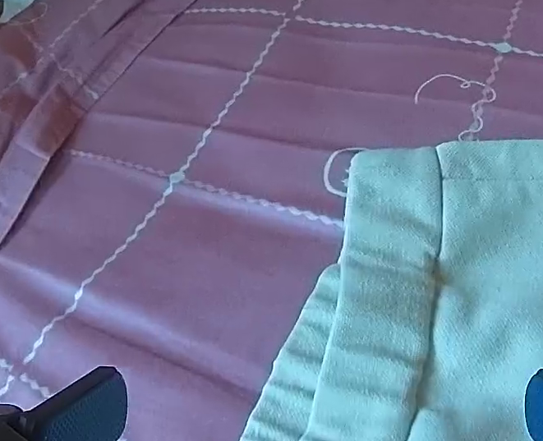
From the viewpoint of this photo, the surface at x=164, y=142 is 366 millimeters away.
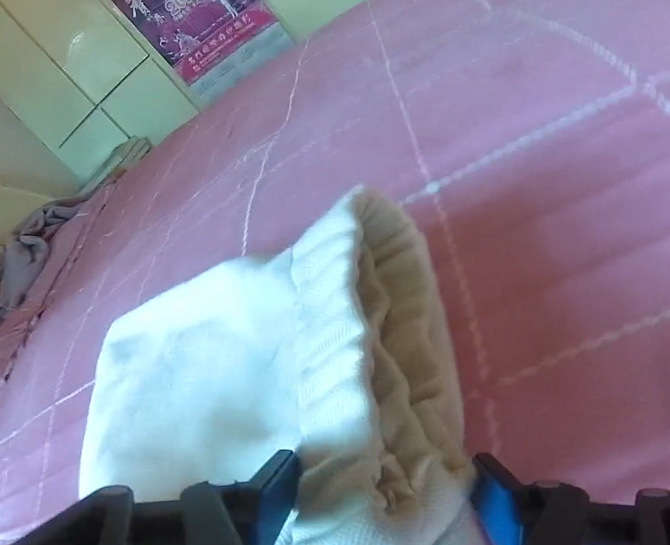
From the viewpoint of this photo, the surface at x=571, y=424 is 152 millimeters away.
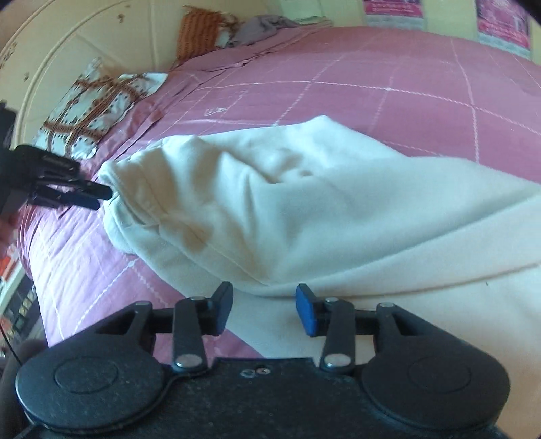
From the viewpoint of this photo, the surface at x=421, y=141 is 273 millimeters away.
